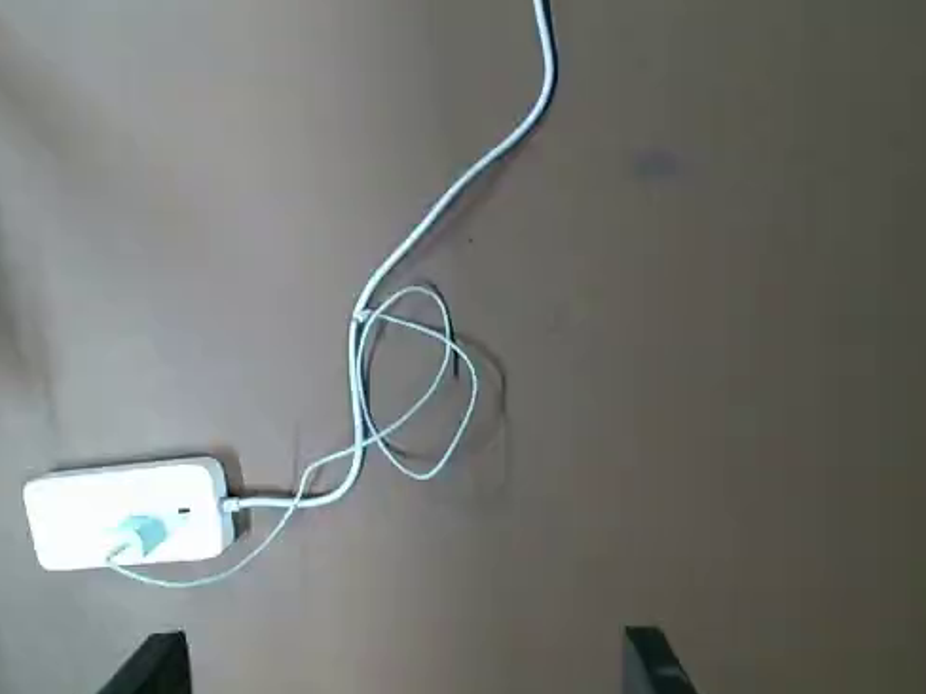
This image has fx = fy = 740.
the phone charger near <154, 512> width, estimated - 3.6 inches.
